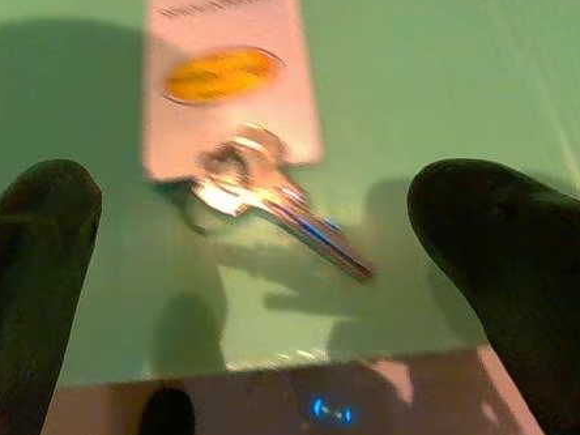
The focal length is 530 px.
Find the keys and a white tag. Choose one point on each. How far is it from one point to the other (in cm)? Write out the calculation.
Keys: pixel (265, 191), depth: about 13.3 cm
White tag: pixel (224, 59), depth: about 15.6 cm
Difference across the image: about 3.9 cm
Depth difference = 15.6 - 13.3 = 2.3 cm
Total distance = sqrt(difference across the image^2 + depth difference^2) = sqrt(3.9^2 + 2.3^2) = 4.5 cm
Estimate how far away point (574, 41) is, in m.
0.136
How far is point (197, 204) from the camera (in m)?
0.140
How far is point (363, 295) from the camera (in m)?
0.118
